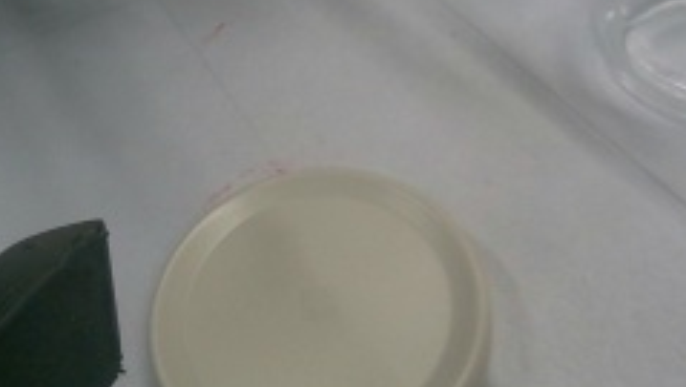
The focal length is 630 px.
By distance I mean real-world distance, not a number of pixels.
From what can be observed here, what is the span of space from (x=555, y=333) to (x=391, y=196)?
0.181 ft

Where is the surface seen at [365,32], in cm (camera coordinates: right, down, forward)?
(0.9, -6.1, 23.8)

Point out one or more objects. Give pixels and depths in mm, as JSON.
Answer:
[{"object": "lid", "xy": [320, 328], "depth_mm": 144}]

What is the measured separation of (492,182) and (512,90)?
4.1 centimetres

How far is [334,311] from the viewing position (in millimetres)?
146

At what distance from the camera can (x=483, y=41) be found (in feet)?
0.755

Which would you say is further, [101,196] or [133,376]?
[101,196]

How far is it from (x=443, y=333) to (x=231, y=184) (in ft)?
0.290

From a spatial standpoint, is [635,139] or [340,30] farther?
[340,30]

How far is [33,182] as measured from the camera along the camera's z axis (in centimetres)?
20.4

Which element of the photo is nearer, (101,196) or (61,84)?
(101,196)

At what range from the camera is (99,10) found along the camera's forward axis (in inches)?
10.20

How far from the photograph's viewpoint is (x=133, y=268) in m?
0.182

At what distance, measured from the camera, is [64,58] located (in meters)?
0.241

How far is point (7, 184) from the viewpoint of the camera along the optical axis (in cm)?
20.4

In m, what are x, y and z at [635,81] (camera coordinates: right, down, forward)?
(0.101, -0.038, 0.212)

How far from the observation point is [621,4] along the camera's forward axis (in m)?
0.237

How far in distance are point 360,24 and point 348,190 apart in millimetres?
99
